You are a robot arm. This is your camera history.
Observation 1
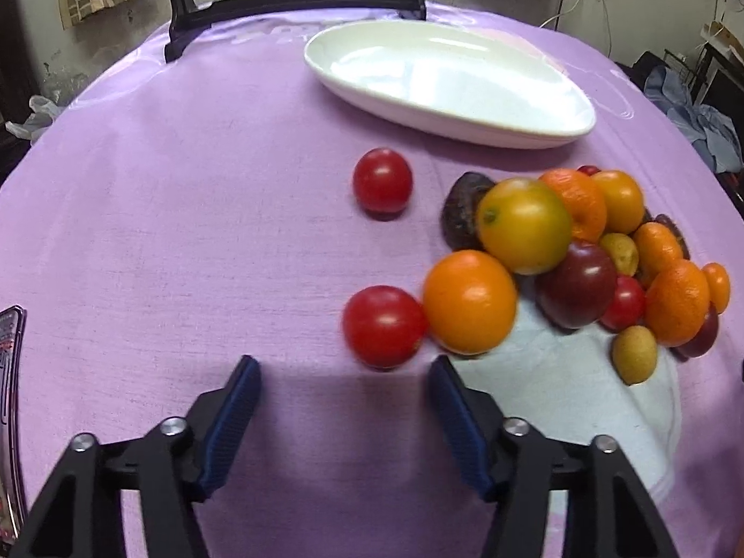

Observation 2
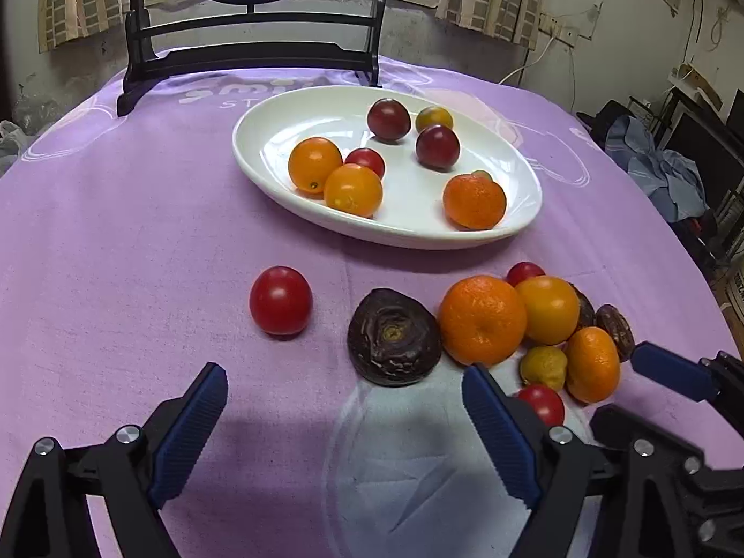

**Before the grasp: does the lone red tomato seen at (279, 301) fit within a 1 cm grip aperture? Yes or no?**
no

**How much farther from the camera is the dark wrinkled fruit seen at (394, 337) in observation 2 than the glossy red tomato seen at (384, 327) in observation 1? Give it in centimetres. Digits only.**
4.0

